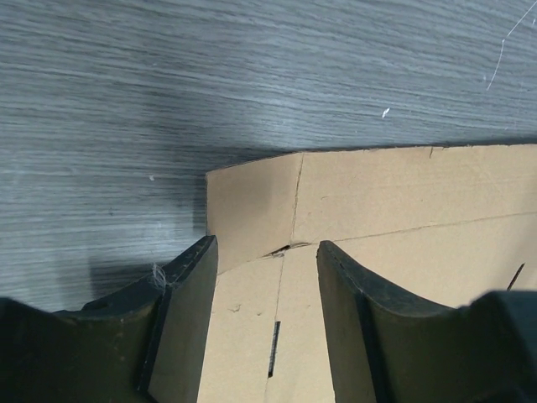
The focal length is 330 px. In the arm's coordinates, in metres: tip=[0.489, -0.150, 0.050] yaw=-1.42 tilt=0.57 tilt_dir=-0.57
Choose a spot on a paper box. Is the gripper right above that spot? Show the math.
Paper box: pixel (440, 220)
Going straight down, the gripper lands at: (239, 208)
Gap right in the image ≈ 0.158 m
Gap up in the image ≈ -0.038 m
Image right, in the arm's axes = (cos(yaw), sin(yaw)) = (cos(-1.42), sin(-1.42)) = (0.150, -0.989)
Image up, in the arm's axes = (-sin(yaw), cos(yaw)) = (0.989, 0.150)
Move = gap right × image right + gap up × image up = 0.158 × (0.150, -0.989) + (-0.038) × (0.989, 0.150) = (-0.014, -0.162) m
Goal = tip + move = (0.489, -0.150) + (-0.014, -0.162) = (0.475, -0.312) m
Length of the move = √((-0.014)² + (-0.162)²) = 0.163 m
Lined up (within 0.02 m)? 0.163 ≥ 0.02, so no
